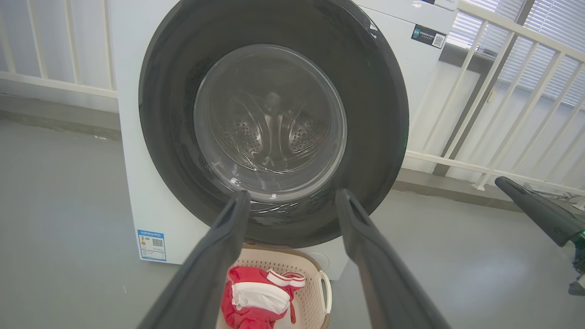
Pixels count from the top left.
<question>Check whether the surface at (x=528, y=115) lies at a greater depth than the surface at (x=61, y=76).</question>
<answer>Yes.</answer>
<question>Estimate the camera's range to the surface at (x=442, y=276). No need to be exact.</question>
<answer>Around 0.9 m.</answer>
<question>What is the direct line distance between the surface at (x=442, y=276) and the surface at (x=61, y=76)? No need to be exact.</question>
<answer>Around 2.3 m.</answer>
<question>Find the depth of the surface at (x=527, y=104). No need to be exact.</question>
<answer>Around 1.5 m.</answer>
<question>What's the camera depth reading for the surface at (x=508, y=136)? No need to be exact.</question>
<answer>Around 1.6 m.</answer>
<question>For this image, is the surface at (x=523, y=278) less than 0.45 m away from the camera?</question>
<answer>No.</answer>
